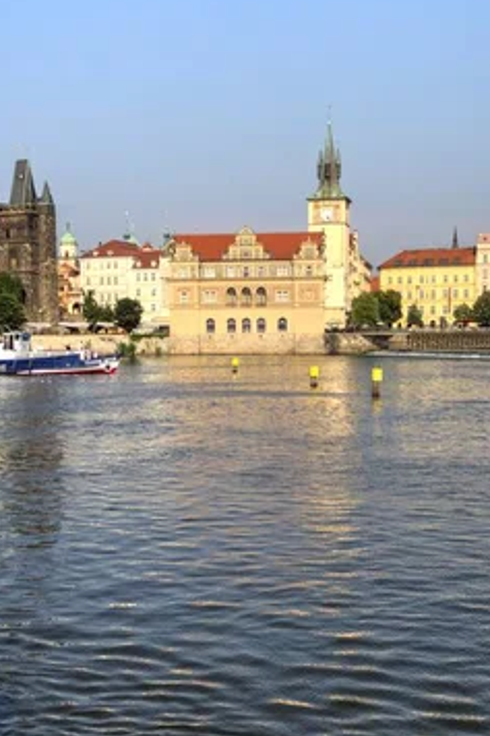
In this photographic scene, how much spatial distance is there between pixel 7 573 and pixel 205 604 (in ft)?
12.7

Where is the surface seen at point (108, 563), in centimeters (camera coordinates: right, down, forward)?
(-223, 320, 1882)

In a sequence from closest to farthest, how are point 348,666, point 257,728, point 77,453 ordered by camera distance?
point 257,728, point 348,666, point 77,453

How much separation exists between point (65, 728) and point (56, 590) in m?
6.04

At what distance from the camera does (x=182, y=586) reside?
17.0m

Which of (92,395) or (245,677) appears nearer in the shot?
(245,677)

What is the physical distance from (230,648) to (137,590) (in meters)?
3.40

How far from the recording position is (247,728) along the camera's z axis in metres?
10.9

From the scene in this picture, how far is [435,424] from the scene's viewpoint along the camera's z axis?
1892 inches

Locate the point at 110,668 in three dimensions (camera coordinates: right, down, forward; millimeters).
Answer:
(-1498, 3359, 12789)

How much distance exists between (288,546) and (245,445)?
18896mm

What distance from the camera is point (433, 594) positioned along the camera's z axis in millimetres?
16478

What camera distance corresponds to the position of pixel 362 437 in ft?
139

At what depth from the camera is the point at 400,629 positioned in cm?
1449

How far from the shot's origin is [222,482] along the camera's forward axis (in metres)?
29.7

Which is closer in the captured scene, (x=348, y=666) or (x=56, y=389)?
(x=348, y=666)

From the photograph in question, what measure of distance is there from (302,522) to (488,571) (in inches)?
223

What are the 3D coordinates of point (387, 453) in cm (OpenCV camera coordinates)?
(450, 272, 3672)

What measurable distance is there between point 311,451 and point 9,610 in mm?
22262

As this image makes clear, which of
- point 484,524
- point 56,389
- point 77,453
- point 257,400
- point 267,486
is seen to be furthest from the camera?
point 56,389

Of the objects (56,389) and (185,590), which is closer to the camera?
(185,590)

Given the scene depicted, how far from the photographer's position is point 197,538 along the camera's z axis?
21216mm

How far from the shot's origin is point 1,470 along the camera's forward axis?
107 ft
